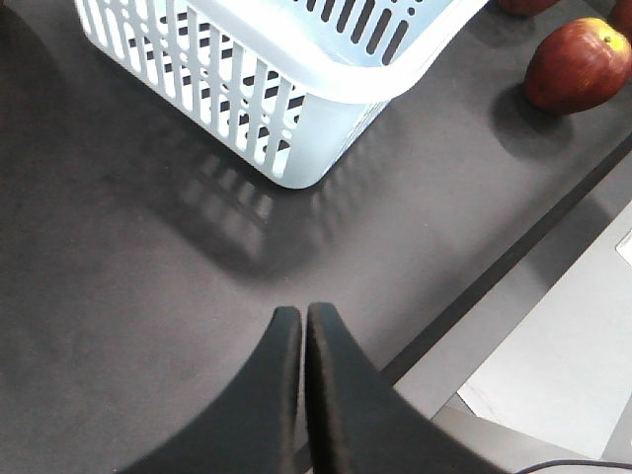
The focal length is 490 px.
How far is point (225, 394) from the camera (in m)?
0.077
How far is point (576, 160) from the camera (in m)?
0.430
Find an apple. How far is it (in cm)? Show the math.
Pixel: (583, 64)
Edges: (546, 38), (608, 99)
Size in the image = sqrt((608 - 546)**2 + (99 - 38)**2) = 87 px
Actual size ~ 7.0 cm
Depth = focal length * actual size / size in the image = 490 * 7.0 / 87 = 39.4 cm
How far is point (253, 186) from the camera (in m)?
0.350
